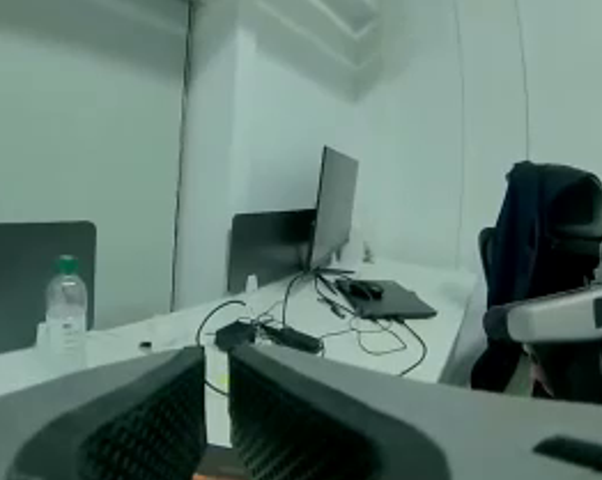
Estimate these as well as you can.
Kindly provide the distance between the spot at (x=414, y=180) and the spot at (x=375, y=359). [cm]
124.7cm

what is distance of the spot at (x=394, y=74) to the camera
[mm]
1762mm

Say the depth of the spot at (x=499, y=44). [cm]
151.9cm

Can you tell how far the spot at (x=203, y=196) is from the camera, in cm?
107.7cm

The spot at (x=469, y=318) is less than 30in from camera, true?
nope

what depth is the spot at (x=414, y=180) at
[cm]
180.9cm

